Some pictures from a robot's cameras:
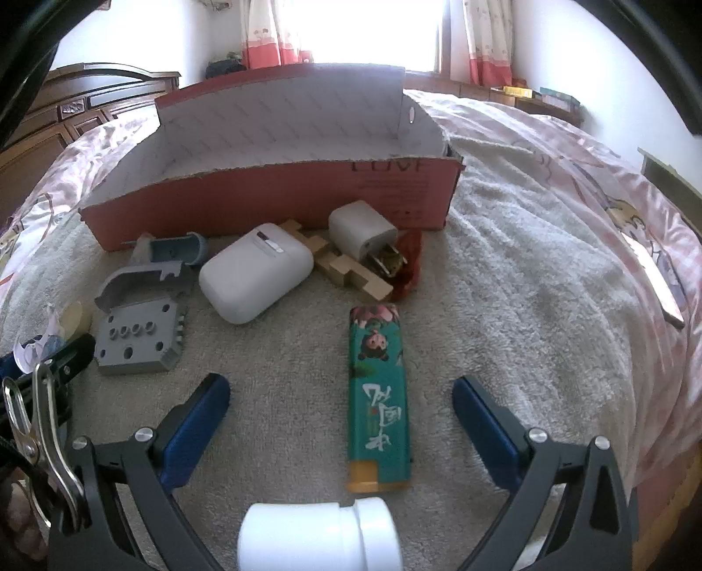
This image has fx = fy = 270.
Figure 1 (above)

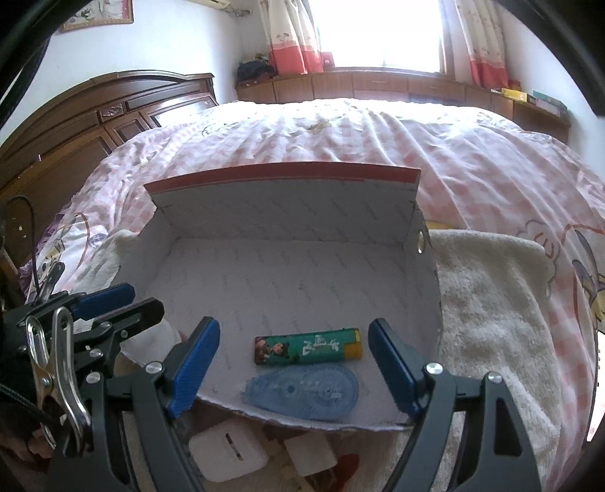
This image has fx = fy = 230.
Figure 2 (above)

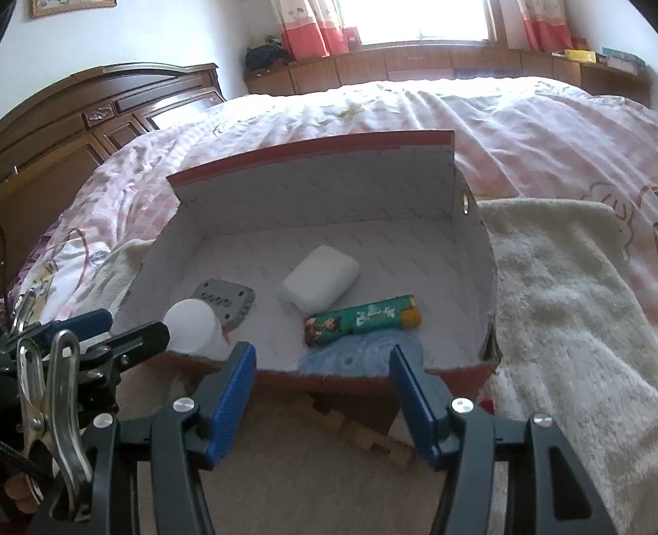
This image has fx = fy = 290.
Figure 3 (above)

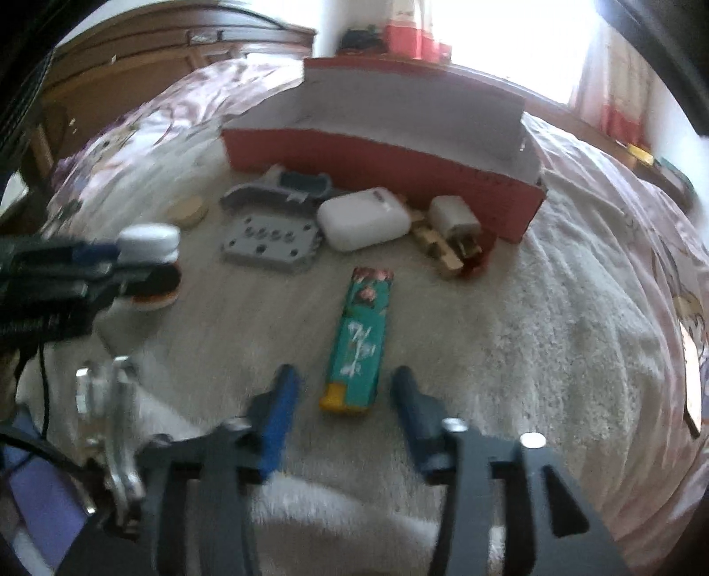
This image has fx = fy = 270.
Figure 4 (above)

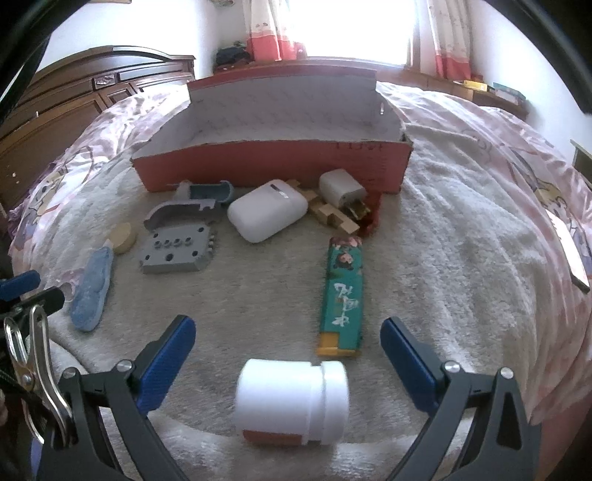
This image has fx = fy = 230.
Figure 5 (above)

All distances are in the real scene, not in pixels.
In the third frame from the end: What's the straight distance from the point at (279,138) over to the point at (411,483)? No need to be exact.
483 mm

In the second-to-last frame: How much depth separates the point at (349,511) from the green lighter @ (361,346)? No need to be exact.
45 mm

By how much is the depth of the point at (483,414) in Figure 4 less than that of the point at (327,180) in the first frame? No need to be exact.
21 mm

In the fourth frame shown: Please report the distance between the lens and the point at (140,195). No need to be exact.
217 mm

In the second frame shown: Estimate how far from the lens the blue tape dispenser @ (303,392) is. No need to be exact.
135 mm

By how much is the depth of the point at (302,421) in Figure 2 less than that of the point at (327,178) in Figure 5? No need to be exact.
43 mm

